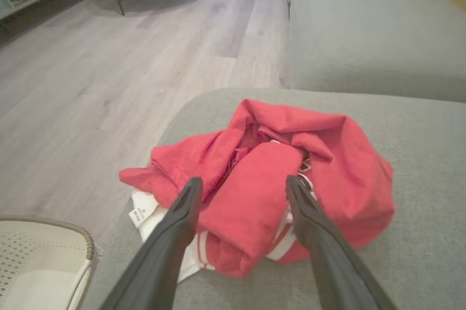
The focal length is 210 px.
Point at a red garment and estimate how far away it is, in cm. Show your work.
Location: (244, 164)
Edge pixels: (229, 123), (302, 258)
Apparent span = sqrt((302 - 229)^2 + (258 - 123)^2) = 153 px
Physical span: about 12.8 cm
Depth = focal length * physical span / apparent span = 210 * 12.8 / 153 = 17.6 cm
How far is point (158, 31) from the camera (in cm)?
139.1
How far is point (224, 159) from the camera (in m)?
0.18
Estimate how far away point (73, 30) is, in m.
1.46
